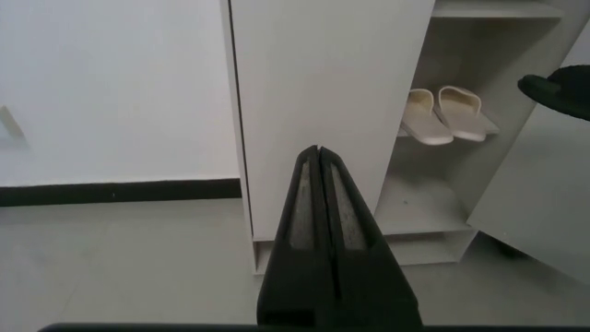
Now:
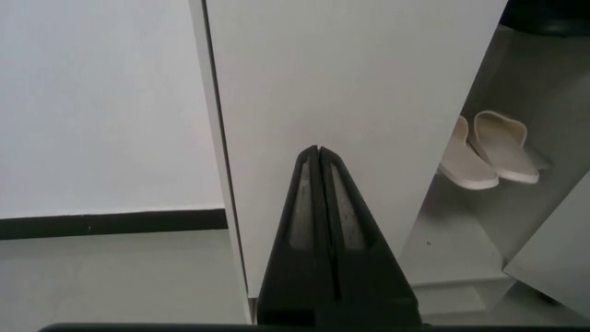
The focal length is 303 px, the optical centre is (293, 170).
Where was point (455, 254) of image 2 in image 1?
[427, 210]
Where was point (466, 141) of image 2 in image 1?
[432, 111]
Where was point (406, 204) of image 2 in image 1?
[379, 154]
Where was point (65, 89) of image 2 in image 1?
[101, 70]
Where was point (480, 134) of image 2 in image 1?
[445, 106]
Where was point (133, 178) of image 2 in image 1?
[153, 149]
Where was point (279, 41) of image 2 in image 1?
[283, 23]
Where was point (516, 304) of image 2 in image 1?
[481, 256]
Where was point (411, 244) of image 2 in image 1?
[391, 202]
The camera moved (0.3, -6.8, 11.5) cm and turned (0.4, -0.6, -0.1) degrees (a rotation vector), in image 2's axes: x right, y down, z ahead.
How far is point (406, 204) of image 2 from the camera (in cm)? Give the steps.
In image 1: (379, 154)
Lens distortion: small
With the camera's turn undone = (379, 154) rotated by (-0.4, 0.6, 0.1) degrees = (382, 156)
Shift in y = 156 - 204 = -48 px
Pixels from centre = 156 - 170 = -14 px
Depth = (focal length * move down - pixels from centre * move ahead) / shift = (303 * (-6.8) - (-14) * 11.5) / (-48) = (-2060.4 - (-161)) / (-48) = -1899.4 / (-48) = 39.6 cm
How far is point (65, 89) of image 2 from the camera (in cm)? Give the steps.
In image 1: (101, 70)
Lens distortion: small
With the camera's turn undone = (101, 70) rotated by (-0.4, 0.6, 0.1) degrees = (106, 73)
Shift in x = 106 - 65 = 41 px
Pixels from centre = 106 - 293 = -187 px
Depth = (focal length * move right - pixels from centre * move ahead) / shift = (303 * 0.3 - (-187) * 11.5) / 41 = (90.9 - (-2150.5)) / 41 = 2241.4 / 41 = 54.7 cm
